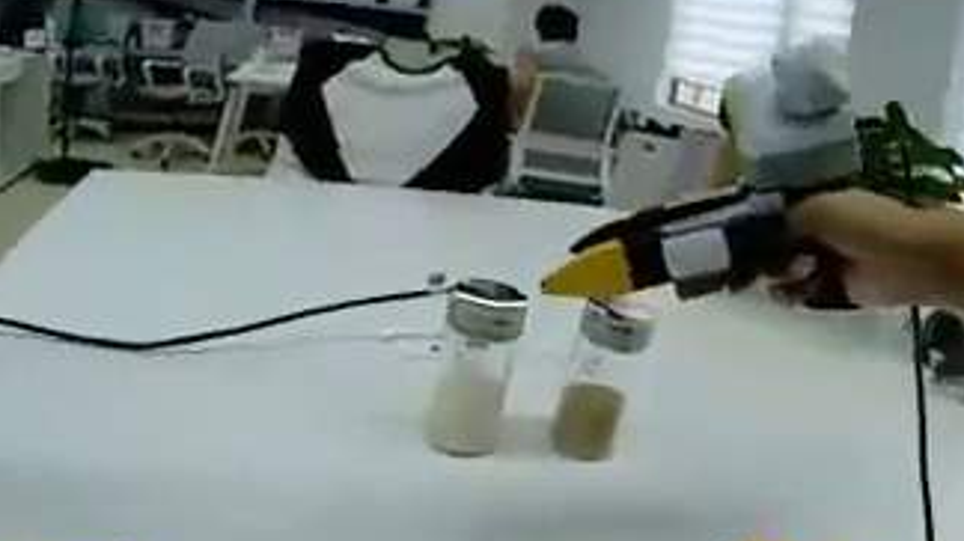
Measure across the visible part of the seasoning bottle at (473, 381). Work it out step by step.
True size: about 13.2 cm
Edges: (460, 456), (492, 280)
Size in the image = sqrt((492 - 460)^2 + (456 - 280)^2) = 179 px
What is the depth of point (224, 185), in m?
1.01
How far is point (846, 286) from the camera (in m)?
0.28
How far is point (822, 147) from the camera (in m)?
0.27
